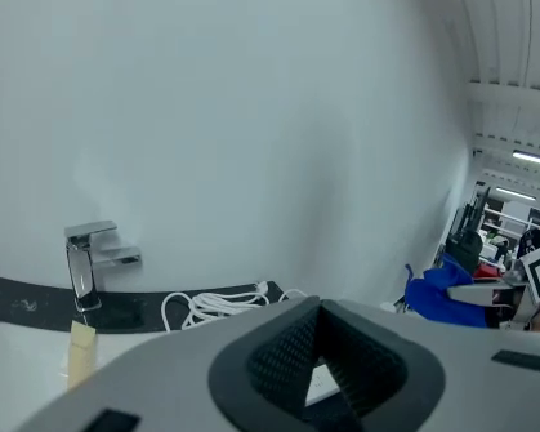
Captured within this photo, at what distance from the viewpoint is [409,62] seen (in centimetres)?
82.6

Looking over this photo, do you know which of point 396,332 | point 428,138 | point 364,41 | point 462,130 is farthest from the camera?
point 462,130

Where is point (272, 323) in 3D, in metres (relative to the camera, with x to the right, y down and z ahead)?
(0.000, 0.048, 0.083)

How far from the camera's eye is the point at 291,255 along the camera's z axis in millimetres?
899

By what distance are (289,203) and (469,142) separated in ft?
14.02

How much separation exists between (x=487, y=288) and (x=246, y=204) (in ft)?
2.23

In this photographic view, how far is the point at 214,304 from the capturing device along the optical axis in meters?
0.55

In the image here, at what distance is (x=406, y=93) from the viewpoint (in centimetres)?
91.6

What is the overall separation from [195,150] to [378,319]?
60.1cm

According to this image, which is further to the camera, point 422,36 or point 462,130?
point 462,130

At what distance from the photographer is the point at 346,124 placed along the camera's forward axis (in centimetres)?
77.9

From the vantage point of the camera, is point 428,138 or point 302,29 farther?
point 428,138

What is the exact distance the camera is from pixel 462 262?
4.092 ft

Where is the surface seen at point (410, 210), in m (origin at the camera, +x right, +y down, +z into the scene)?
(1.282, -0.032, 1.488)

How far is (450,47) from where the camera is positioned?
1.02 metres

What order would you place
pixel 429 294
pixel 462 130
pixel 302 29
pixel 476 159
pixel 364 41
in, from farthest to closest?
pixel 476 159 > pixel 462 130 > pixel 364 41 > pixel 302 29 > pixel 429 294

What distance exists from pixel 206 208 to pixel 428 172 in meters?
1.97

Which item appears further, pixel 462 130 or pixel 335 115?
pixel 462 130

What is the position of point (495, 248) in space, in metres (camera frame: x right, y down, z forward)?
(4.420, 0.786, 2.257)

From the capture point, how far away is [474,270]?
1.12m

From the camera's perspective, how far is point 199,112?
52.0cm

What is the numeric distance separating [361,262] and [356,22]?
145.9 cm

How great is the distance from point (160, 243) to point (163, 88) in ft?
1.44
